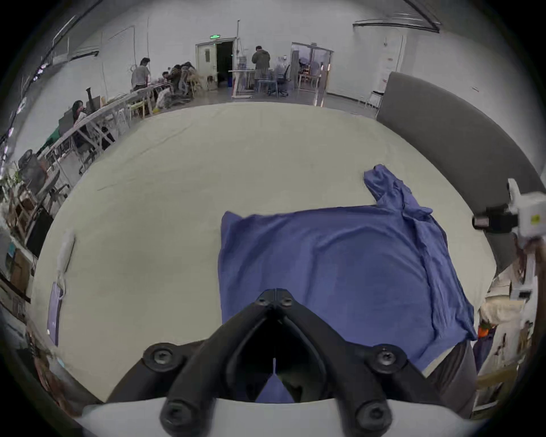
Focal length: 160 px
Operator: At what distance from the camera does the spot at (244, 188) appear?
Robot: 34.8 cm
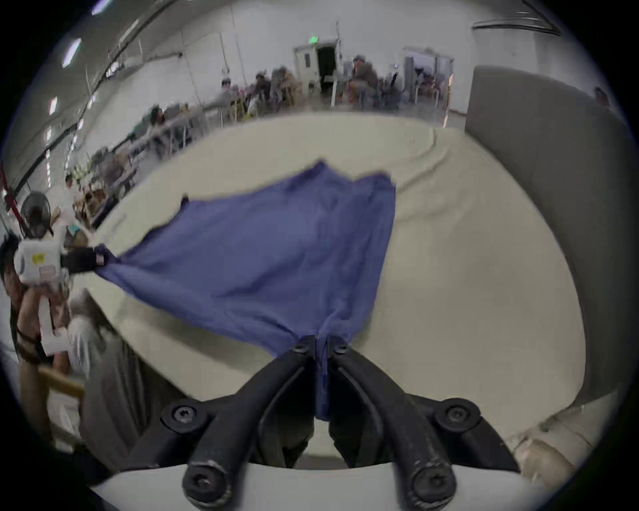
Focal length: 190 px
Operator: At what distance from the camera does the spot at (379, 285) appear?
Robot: 25.6 cm
